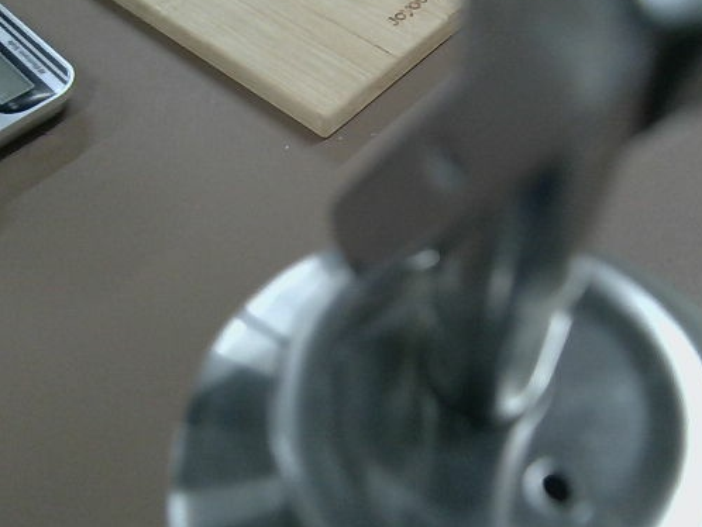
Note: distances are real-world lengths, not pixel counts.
line length point x=612, y=34 to point x=519, y=195: 25 millimeters
farther object (point x=13, y=181 | point x=519, y=195): Point x=13, y=181
point x=337, y=161 depth from viewpoint: 364 millimeters
point x=599, y=126 depth: 77 millimeters
point x=612, y=34-point x=340, y=417 closer to camera: Point x=612, y=34
